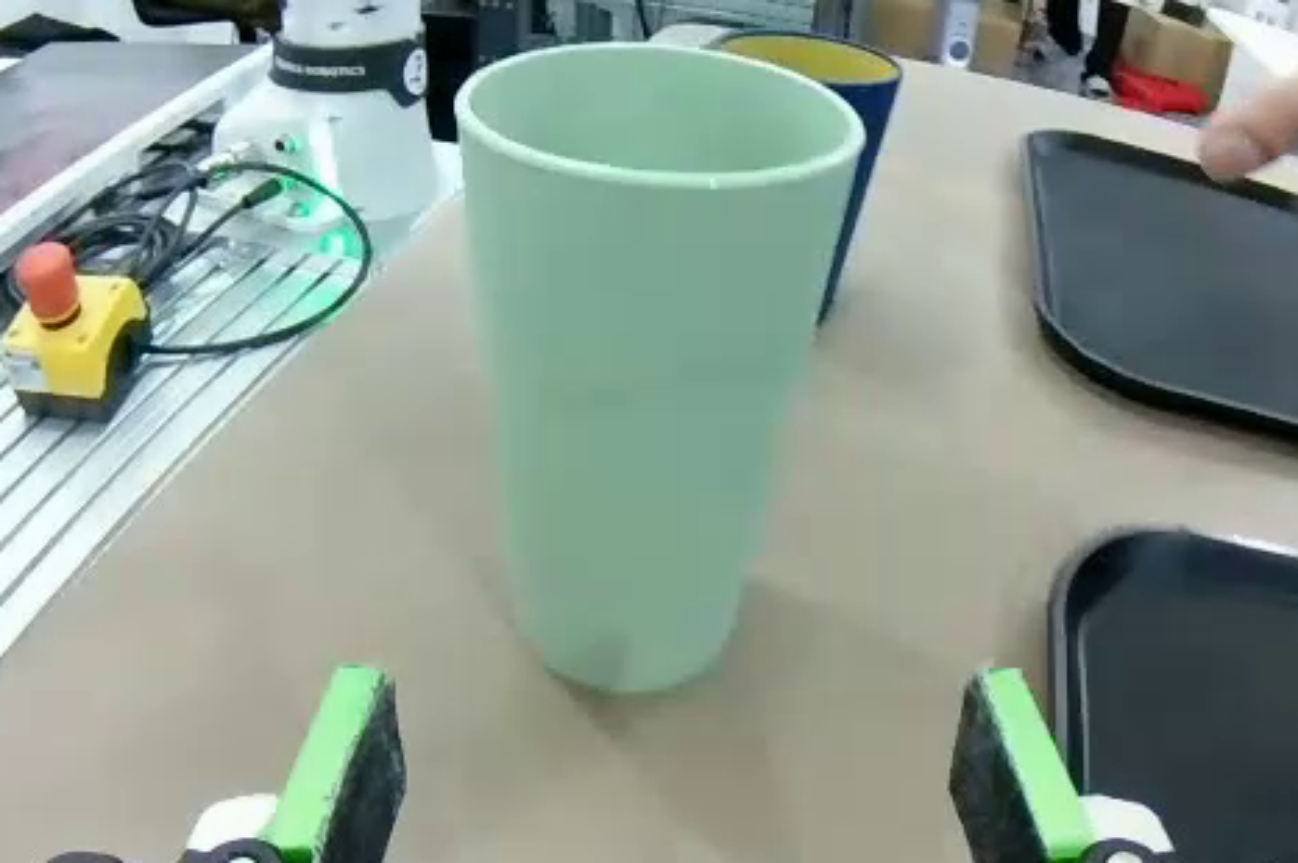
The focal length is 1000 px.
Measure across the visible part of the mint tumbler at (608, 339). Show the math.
Real size ≈ 16.6 cm
Edge pixels: (536, 647), (677, 48)
Size in the image = √((677 - 536)² + (647 - 48)²) = 615 px
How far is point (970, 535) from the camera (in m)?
0.343
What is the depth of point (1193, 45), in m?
3.916
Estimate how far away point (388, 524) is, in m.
0.325
